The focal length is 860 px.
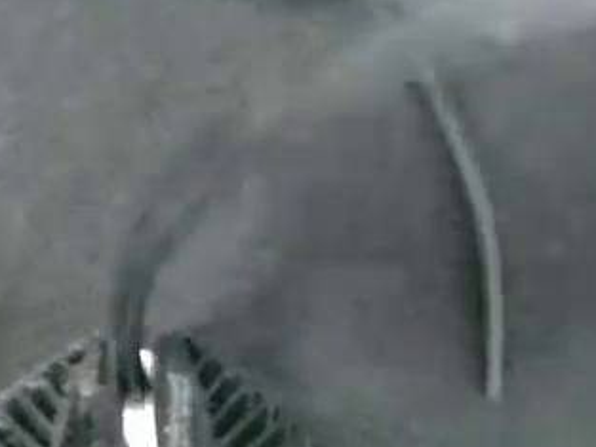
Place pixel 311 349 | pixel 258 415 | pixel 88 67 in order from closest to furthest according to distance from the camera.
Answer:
pixel 258 415 → pixel 88 67 → pixel 311 349

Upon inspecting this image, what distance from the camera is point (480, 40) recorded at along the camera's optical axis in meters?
0.138

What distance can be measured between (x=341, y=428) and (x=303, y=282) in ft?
0.103

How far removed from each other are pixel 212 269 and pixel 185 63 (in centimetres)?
3.6

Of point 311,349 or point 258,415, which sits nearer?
point 258,415

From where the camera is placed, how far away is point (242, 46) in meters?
0.135

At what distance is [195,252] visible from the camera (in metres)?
0.147

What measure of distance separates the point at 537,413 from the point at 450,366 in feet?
0.063

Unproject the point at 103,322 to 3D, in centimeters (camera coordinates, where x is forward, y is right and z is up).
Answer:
(15.1, -3.4, -1.8)

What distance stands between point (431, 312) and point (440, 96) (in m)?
0.038

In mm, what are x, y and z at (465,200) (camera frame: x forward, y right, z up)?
(147, 27, 4)

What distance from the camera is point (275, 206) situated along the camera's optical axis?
0.477ft

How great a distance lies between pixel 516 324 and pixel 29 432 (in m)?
0.089

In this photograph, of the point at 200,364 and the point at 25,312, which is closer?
the point at 200,364

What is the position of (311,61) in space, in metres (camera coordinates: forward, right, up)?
(0.137, 0.002, 0.025)

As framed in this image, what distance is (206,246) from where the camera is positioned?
5.80 inches

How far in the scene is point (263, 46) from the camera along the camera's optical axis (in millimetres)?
135

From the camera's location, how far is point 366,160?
144 millimetres

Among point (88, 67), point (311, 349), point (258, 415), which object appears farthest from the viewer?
point (311, 349)

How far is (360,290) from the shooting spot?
152 mm

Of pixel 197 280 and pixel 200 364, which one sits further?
pixel 197 280

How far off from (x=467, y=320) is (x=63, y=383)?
0.243 feet

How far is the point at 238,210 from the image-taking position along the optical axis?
0.476ft
